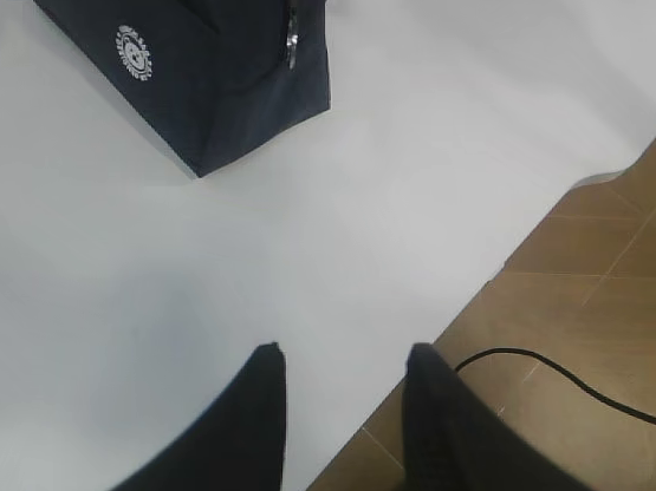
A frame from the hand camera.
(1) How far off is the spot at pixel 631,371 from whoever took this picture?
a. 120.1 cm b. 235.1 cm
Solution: a
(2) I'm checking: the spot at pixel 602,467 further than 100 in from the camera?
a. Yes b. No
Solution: b
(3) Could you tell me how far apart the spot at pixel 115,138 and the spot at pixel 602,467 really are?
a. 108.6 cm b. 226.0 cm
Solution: a
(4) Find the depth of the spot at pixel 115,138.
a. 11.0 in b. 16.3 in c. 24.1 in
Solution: b
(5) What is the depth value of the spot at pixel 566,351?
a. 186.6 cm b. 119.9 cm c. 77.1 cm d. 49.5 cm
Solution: b
